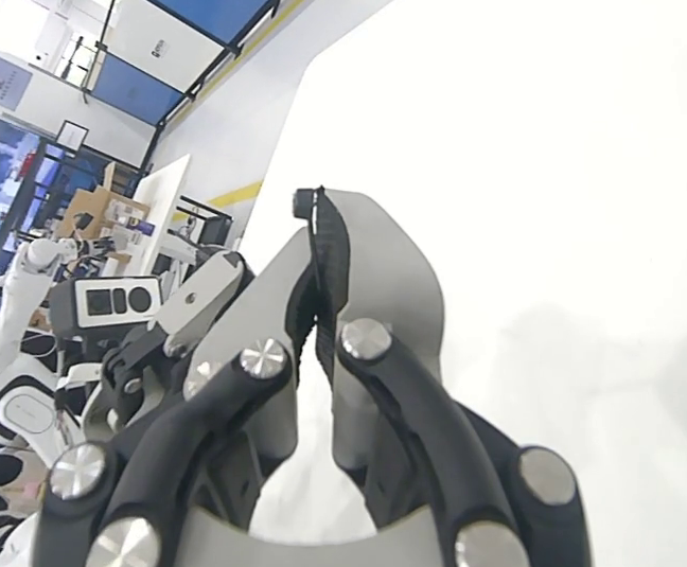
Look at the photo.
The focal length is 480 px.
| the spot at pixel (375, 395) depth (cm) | 8.6 |
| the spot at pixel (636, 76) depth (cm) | 25.9 |
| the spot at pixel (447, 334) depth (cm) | 33.0 |
